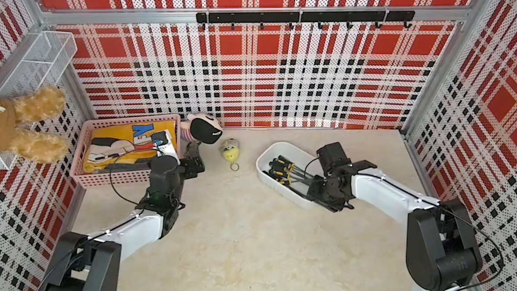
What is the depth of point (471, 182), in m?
0.948
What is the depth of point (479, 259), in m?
0.510
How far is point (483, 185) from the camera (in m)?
0.906
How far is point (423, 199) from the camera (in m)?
0.554
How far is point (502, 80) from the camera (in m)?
0.839
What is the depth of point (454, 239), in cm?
54.4
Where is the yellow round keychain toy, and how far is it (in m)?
(230, 150), 1.117 m
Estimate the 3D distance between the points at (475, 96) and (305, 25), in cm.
52.5
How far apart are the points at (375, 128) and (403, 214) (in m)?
0.793
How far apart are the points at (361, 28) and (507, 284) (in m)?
0.787
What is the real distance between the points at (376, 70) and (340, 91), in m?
0.136
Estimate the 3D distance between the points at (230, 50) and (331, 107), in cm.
45.0
